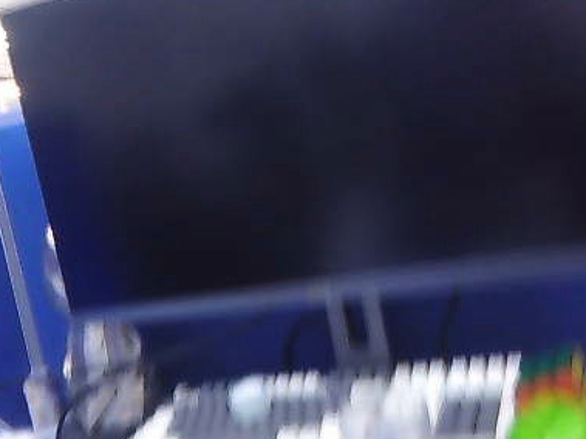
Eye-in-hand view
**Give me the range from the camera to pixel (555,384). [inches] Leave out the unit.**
25.1

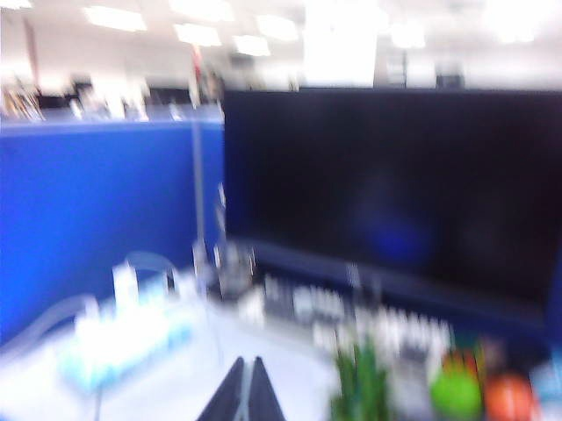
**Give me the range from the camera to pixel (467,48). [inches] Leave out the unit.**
168.1

